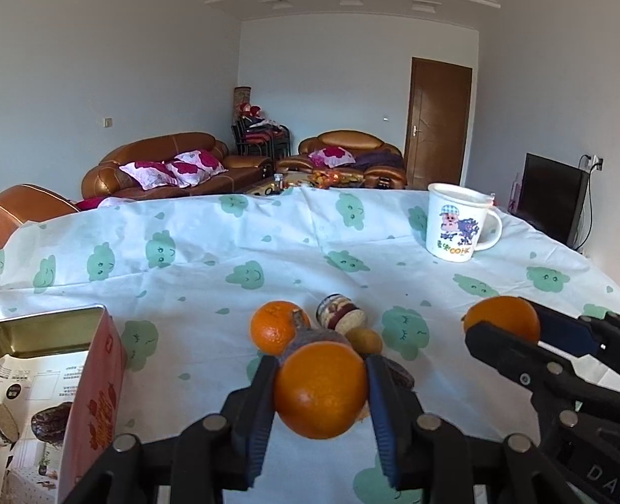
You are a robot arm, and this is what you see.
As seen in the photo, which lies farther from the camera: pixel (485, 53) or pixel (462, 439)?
pixel (485, 53)
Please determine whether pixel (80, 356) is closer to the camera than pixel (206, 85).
Yes.
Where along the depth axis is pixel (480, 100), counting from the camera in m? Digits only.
3.44
